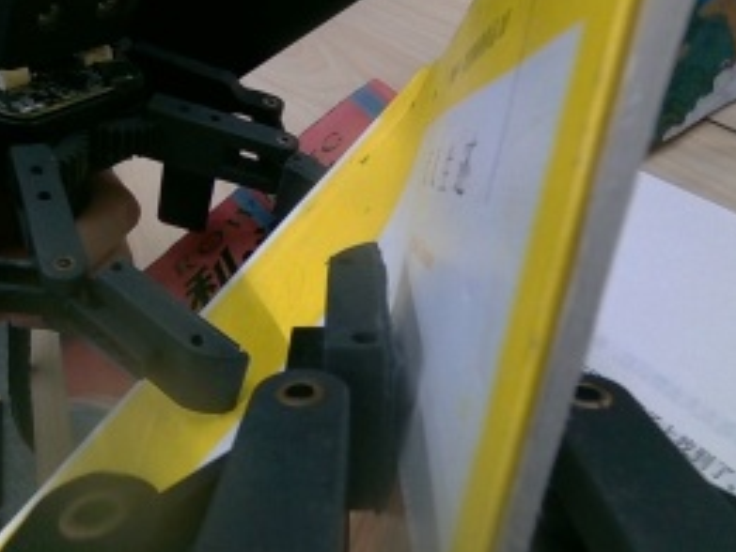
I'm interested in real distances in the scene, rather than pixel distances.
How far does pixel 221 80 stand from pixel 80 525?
194 millimetres

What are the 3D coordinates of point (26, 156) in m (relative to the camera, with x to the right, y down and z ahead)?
(-0.091, -0.032, 0.160)

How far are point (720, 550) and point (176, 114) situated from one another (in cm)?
19.1

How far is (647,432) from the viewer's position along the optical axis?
0.223 feet

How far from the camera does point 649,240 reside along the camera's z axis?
23.5cm

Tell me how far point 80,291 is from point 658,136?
9.04 inches

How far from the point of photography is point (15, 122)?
163 mm

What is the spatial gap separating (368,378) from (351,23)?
1.437ft

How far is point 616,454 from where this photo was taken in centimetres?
6.4

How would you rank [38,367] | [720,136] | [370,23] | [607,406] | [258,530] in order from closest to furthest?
[258,530]
[607,406]
[720,136]
[38,367]
[370,23]

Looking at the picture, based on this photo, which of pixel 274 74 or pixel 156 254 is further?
pixel 274 74

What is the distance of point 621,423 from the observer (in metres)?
0.069

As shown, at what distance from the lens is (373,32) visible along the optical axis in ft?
1.441

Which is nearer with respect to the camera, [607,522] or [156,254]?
[607,522]

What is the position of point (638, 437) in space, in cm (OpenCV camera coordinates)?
(2.9, 1.7, 6.7)

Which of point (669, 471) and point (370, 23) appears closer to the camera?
point (669, 471)

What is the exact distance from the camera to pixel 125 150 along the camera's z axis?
19.6cm

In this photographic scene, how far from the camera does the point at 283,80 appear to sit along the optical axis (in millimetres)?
449

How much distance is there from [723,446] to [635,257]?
0.077 metres

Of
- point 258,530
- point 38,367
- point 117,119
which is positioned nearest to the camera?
point 258,530

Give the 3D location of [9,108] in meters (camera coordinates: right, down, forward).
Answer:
(-0.098, -0.046, 0.164)

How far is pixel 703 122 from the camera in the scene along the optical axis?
262 mm
